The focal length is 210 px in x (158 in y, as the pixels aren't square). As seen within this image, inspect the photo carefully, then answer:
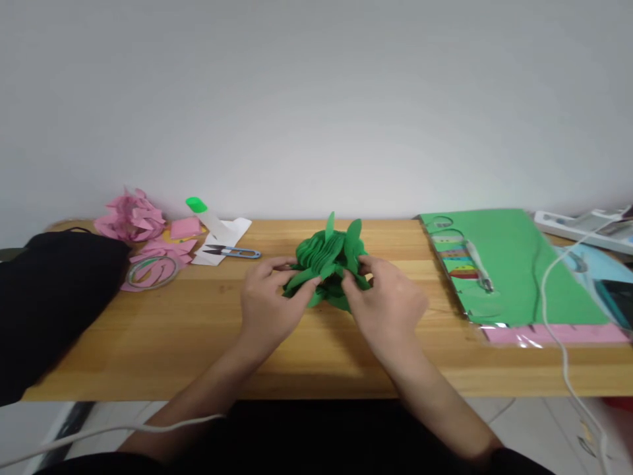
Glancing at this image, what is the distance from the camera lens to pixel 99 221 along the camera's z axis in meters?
0.377

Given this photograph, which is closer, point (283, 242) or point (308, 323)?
point (308, 323)

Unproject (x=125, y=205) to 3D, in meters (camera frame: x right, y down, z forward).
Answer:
(-0.338, -0.074, 0.375)

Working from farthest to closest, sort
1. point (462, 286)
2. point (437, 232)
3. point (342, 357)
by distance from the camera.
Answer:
point (437, 232) > point (462, 286) > point (342, 357)

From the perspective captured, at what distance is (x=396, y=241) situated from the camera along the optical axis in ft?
1.433

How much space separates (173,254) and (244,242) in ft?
0.446

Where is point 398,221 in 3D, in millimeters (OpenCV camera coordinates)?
(190, -47, 477)

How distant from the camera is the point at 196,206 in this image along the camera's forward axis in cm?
33.9

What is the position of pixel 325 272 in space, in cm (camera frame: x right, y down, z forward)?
(1.3, 5.9, 26.7)

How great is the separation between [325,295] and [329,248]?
0.107 meters

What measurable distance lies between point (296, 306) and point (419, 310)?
4.67 inches

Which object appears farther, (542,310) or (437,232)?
(437,232)

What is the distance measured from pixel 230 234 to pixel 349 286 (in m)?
0.291

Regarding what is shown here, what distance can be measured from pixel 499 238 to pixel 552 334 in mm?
212

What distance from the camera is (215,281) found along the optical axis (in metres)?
0.373

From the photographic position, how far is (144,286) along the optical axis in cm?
36.7

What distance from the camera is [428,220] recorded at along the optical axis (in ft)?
1.489

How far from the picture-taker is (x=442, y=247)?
402 mm

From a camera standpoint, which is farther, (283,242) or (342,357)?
(283,242)

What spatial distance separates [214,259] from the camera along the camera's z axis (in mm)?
401

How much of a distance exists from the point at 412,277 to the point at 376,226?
16.4 centimetres

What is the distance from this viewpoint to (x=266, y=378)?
288 mm

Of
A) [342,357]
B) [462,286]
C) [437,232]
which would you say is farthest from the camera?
[437,232]
